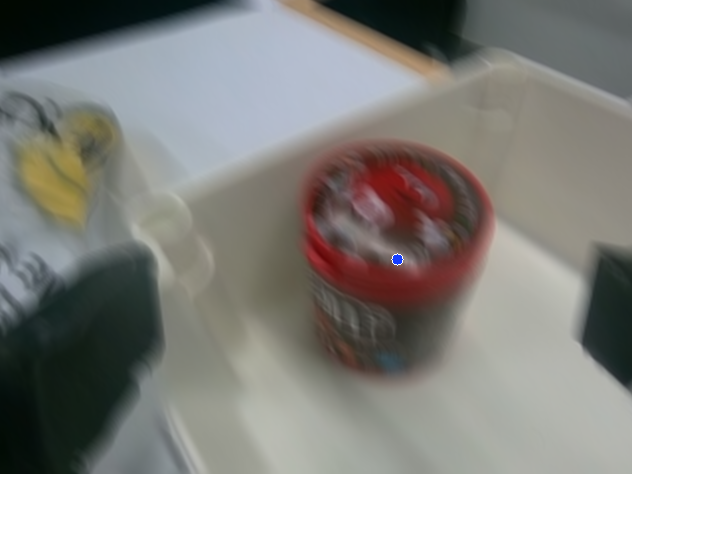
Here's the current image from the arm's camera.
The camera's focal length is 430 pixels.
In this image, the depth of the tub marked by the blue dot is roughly 130 mm.
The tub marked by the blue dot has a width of 56 mm.
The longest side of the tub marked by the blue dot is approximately 93 mm.
